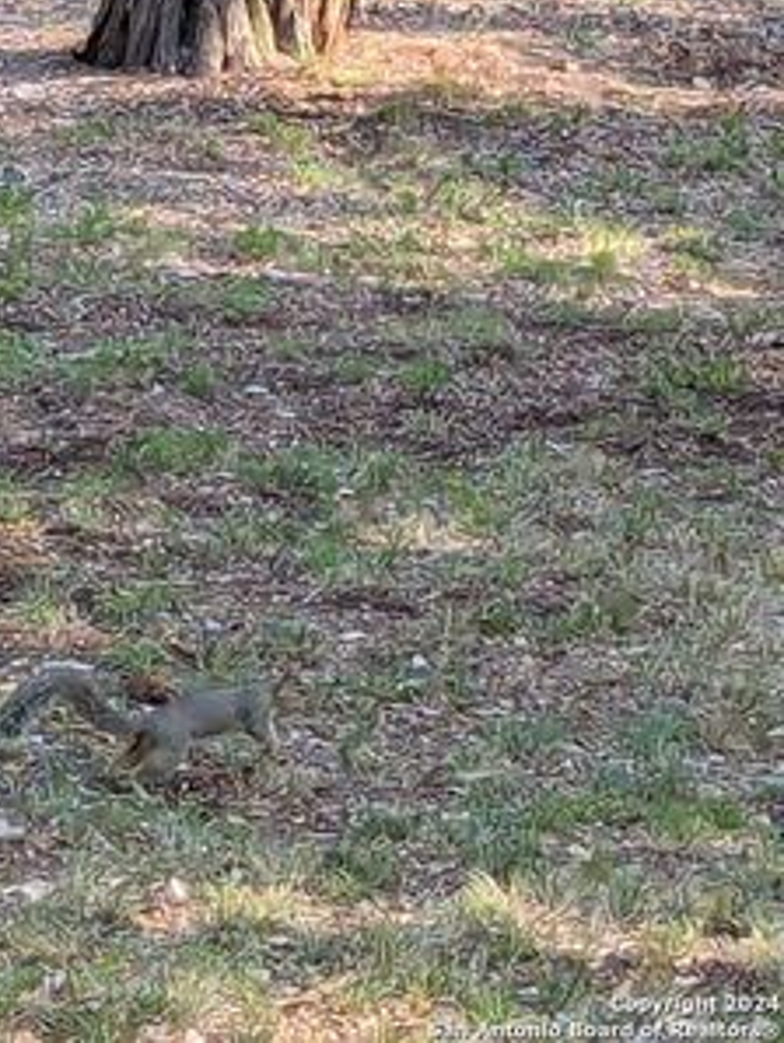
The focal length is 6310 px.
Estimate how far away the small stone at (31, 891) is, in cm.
1218.7
